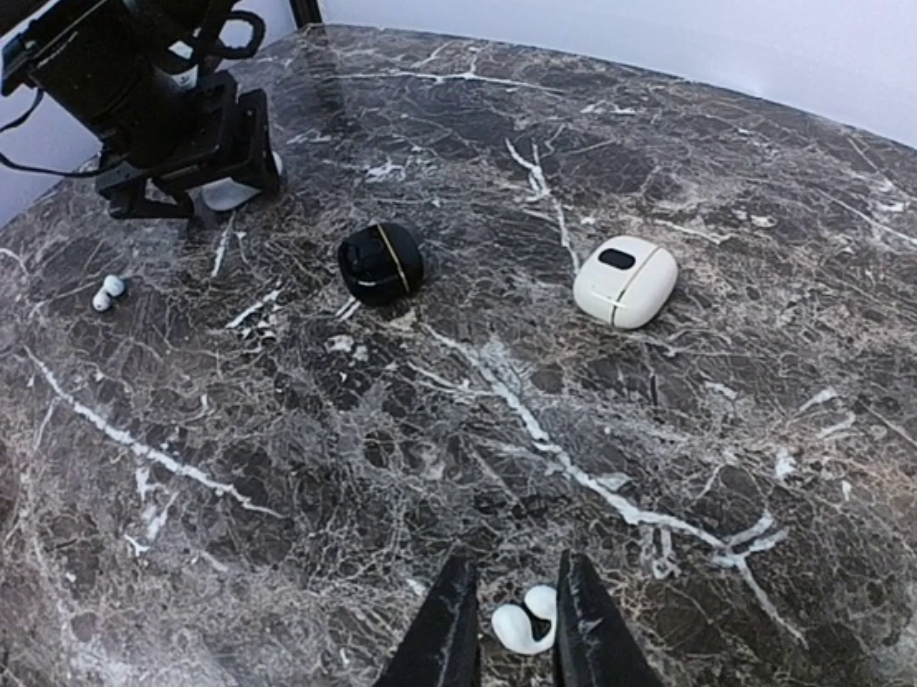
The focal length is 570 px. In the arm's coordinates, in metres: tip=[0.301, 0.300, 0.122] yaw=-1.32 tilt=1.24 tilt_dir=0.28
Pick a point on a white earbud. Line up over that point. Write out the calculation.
White earbud: at (527, 623)
Spot straight below the gripper: (540, 663)
Offset right in the image ≈ -0.004 m
Offset up in the image ≈ 0.013 m
Image right, in the arm's axes = (cos(yaw), sin(yaw)) = (cos(-1.32), sin(-1.32)) = (0.248, -0.969)
Image up, in the arm's axes = (-sin(yaw), cos(yaw)) = (0.969, 0.248)
Move = offset right · image right + offset up · image up = -0.004 · (0.248, -0.969) + 0.013 · (0.969, 0.248) = (0.012, 0.007) m
Target = tip + move = (0.301, 0.300) + (0.012, 0.007) = (0.313, 0.307) m
Distance to move = √(0.012² + 0.007²) = 0.014 m
Lined up already (within 0.02 m)? 0.014 < 0.02, so yes
